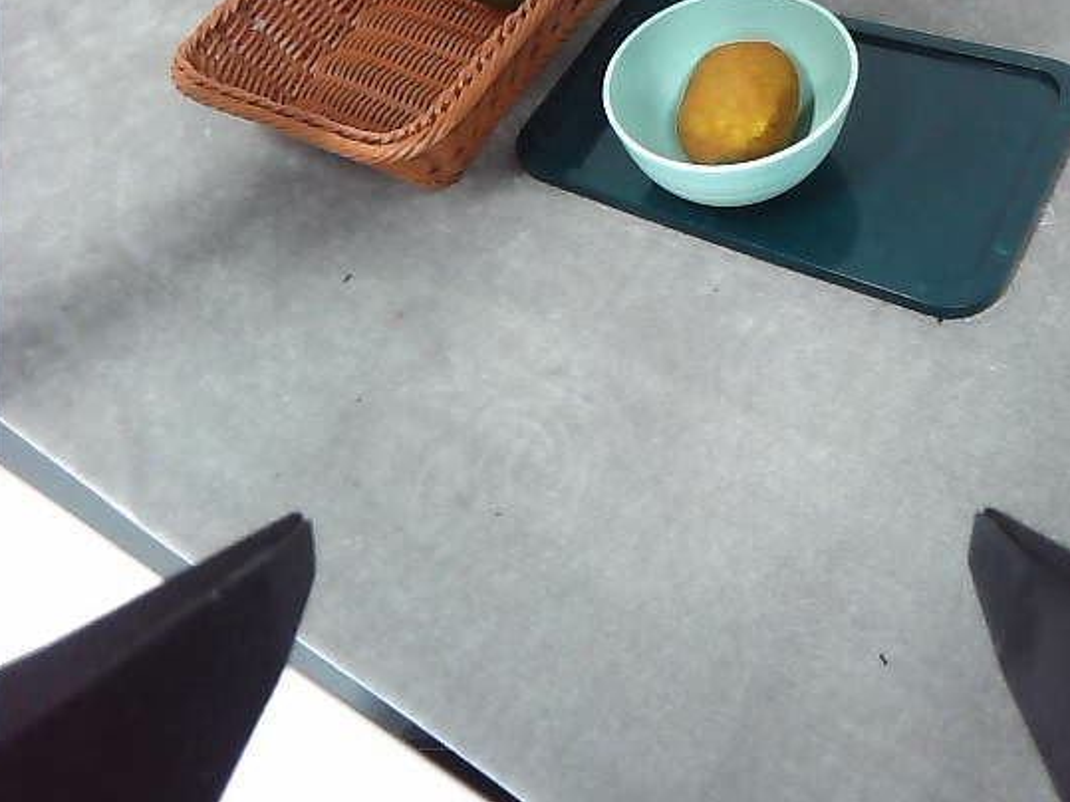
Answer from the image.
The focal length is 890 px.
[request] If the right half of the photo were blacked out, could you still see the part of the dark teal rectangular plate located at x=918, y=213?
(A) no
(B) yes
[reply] (A) no
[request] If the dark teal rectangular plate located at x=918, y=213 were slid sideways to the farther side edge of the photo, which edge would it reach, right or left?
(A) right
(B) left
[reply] (B) left
